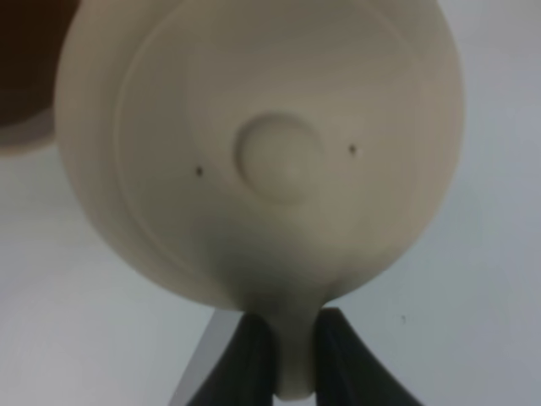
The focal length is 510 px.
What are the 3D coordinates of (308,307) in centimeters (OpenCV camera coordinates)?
(0.8, 2.4, 11.9)

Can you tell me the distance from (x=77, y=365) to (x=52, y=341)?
0.035 meters

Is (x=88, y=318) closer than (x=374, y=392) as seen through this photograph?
No

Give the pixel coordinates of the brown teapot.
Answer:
(170, 212)

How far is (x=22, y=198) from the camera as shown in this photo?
0.717 feet

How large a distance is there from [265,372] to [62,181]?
0.168m

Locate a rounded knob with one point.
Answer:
(279,161)

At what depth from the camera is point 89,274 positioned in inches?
10.81

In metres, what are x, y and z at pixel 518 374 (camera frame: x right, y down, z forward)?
(0.184, 0.127, 0.389)

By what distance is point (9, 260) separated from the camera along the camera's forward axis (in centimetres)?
23.2

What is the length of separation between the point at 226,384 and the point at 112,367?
0.920 feet

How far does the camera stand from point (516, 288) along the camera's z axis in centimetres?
36.2

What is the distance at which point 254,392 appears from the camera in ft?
0.276

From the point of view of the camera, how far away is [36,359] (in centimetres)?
28.1

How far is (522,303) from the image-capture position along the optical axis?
36.9cm

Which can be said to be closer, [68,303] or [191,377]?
[68,303]

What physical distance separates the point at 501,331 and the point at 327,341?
32.2cm

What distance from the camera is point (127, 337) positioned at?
1.088 feet

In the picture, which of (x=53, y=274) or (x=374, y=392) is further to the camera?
(x=53, y=274)
